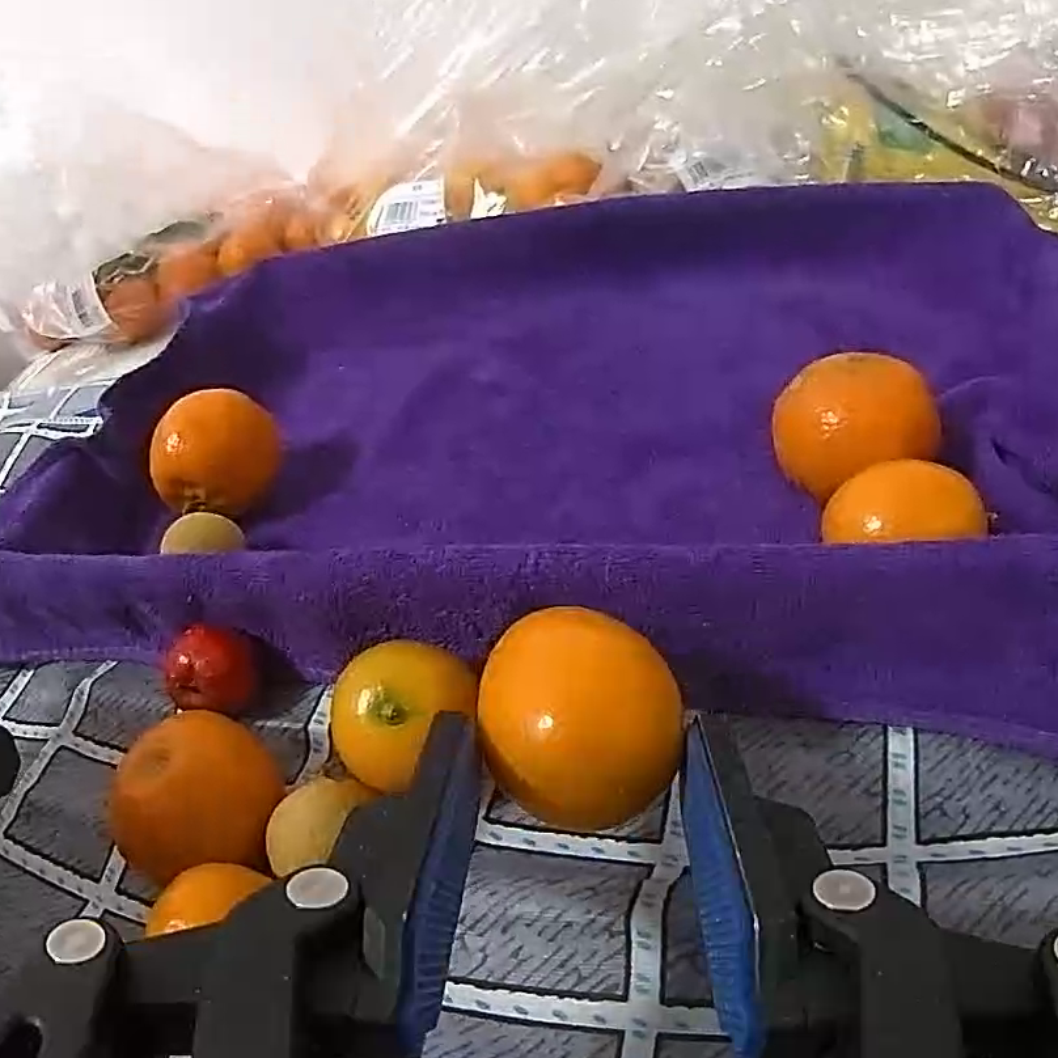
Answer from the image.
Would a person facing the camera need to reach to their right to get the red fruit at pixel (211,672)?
yes
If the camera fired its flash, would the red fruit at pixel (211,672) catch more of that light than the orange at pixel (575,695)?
no
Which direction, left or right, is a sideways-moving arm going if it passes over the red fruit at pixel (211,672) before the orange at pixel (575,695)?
right
